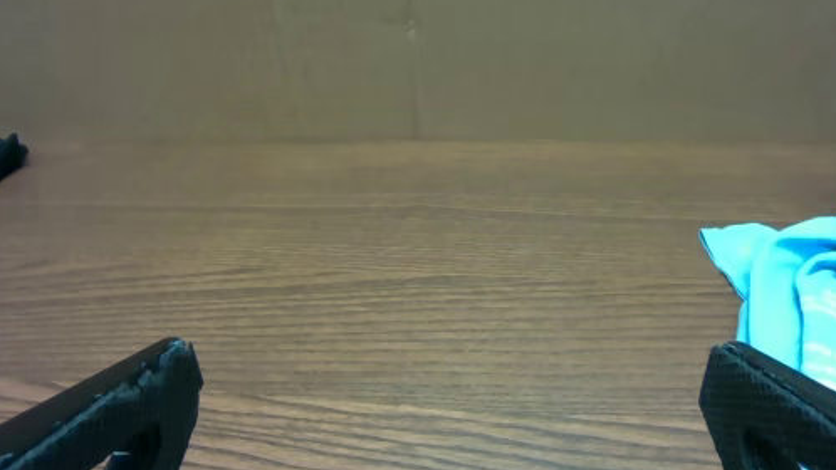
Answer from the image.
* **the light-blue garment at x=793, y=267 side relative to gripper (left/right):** Right
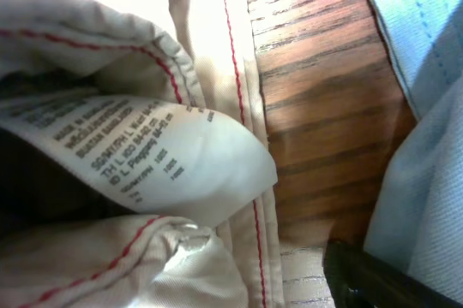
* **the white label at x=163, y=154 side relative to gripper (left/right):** Left
